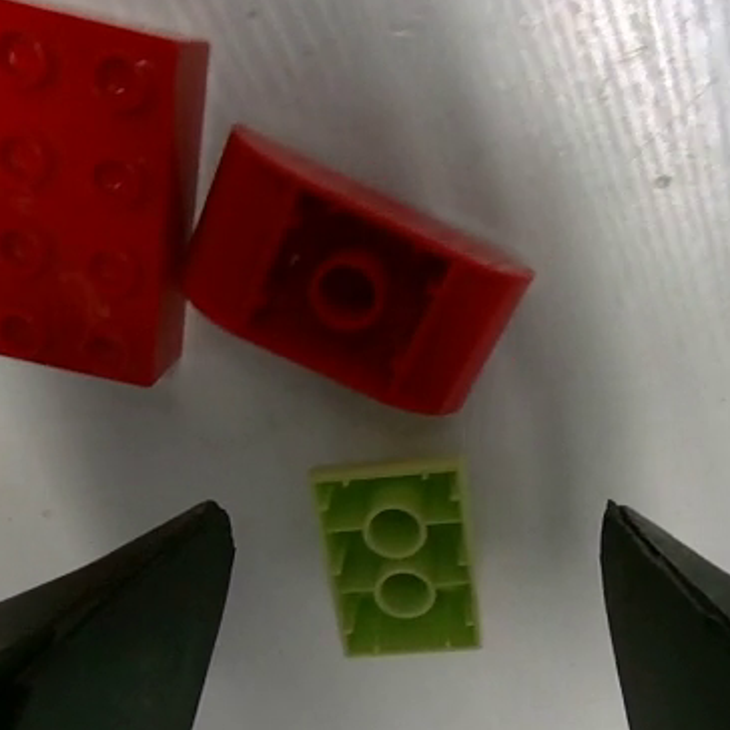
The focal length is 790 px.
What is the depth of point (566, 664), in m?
0.21
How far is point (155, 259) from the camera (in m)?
0.14
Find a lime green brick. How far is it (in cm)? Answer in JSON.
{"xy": [396, 556], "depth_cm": 16.6}
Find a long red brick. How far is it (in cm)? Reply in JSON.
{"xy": [87, 185], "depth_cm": 13.6}
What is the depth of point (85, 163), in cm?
13.4
